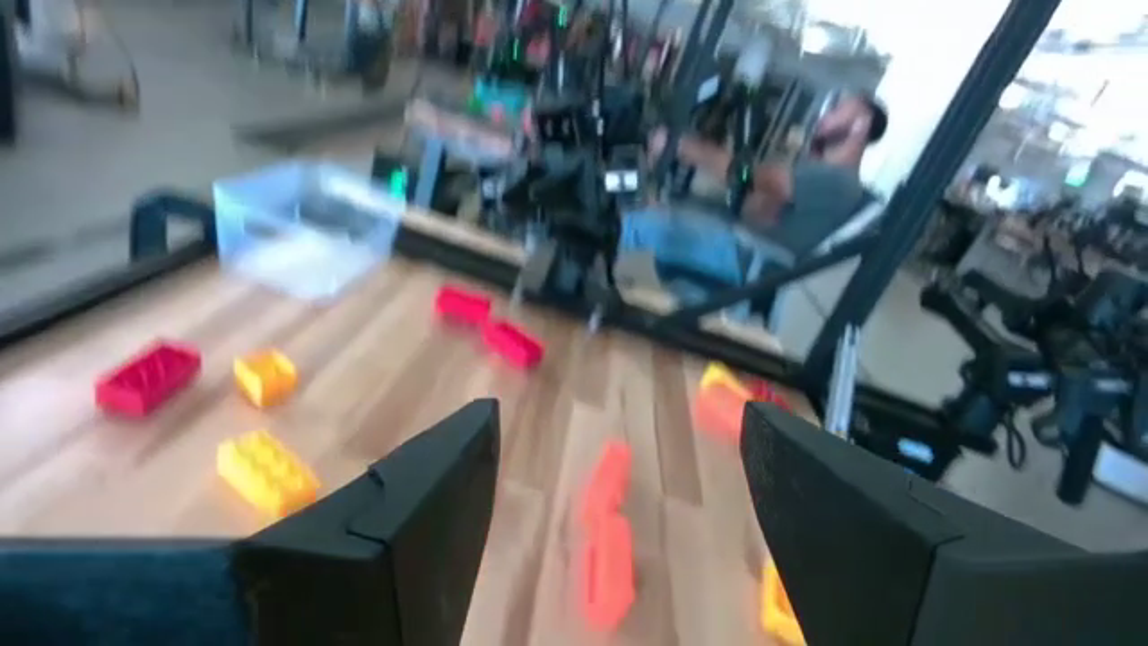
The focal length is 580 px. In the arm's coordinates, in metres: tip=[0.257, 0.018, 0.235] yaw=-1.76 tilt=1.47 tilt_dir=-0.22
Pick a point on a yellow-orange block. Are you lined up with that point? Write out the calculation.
Yellow-orange block: pixel (264, 368)
Where the gripper would land, going straight down: below the image
Error right in the image ≈ -0.193 m
Error up in the image ≈ 0.300 m
Image right, in the arm's axes = (cos(yaw), sin(yaw)) = (cos(-1.76), sin(-1.76)) = (-0.188, -0.982)
Image up, in the arm's axes = (-sin(yaw), cos(yaw)) = (0.982, -0.188)
Move = error right · image right + error up · image up = -0.193 · (-0.188, -0.982) + 0.300 · (0.982, -0.188) = (0.331, 0.133) m
Target = tip + move = (0.257, 0.018) + (0.331, 0.133) = (0.588, 0.151) m
Length of the move = √(0.331² + 0.133²) = 0.357 m
Lined up (within 0.02 m)? 0.357 ≥ 0.02, so no
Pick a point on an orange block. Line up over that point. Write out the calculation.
Orange block: pixel (607, 576)
Where the gripper would land, going straight down: below the image
Error right in the image ≈ 0.085 m
Error up in the image ≈ 0.178 m
Image right, in the arm's axes = (cos(yaw), sin(yaw)) = (cos(-1.76), sin(-1.76)) = (-0.188, -0.982)
Image up, in the arm's axes = (-sin(yaw), cos(yaw)) = (0.982, -0.188)
Move = error right · image right + error up · image up = 0.085 · (-0.188, -0.982) + 0.178 · (0.982, -0.188) = (0.159, -0.117) m
Target = tip + move = (0.257, 0.018) + (0.159, -0.117) = (0.416, -0.099) m
Length of the move = √(0.159² + (-0.117)²) = 0.197 m
Already lined up (within 0.02 m)? 0.197 ≥ 0.02, so no
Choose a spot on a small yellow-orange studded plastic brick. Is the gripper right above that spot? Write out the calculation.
Small yellow-orange studded plastic brick: pixel (260, 467)
Where the gripper would land, going straight down: below the image
Error right in the image ≈ -0.148 m
Error up in the image ≈ 0.202 m
Image right, in the arm's axes = (cos(yaw), sin(yaw)) = (cos(-1.76), sin(-1.76)) = (-0.188, -0.982)
Image up, in the arm's axes = (-sin(yaw), cos(yaw)) = (0.982, -0.188)
Move = error right · image right + error up · image up = -0.148 · (-0.188, -0.982) + 0.202 · (0.982, -0.188) = (0.226, 0.107) m
Target = tip + move = (0.257, 0.018) + (0.226, 0.107) = (0.483, 0.125) m
Length of the move = √(0.226² + 0.107²) = 0.250 m
Lined up (within 0.02 m)? 0.250 ≥ 0.02, so no
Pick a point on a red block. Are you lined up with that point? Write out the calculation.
Red block: pixel (162, 370)
Where the gripper would land, going straight down: below the image
Error right in the image ≈ -0.251 m
Error up in the image ≈ 0.268 m
Image right, in the arm's axes = (cos(yaw), sin(yaw)) = (cos(-1.76), sin(-1.76)) = (-0.188, -0.982)
Image up, in the arm's axes = (-sin(yaw), cos(yaw)) = (0.982, -0.188)
Move = error right · image right + error up · image up = -0.251 · (-0.188, -0.982) + 0.268 · (0.982, -0.188) = (0.310, 0.196) m
Target = tip + move = (0.257, 0.018) + (0.310, 0.196) = (0.567, 0.214) m
Length of the move = √(0.310² + 0.196²) = 0.367 m
Lined up (within 0.02 m)? 0.367 ≥ 0.02, so no
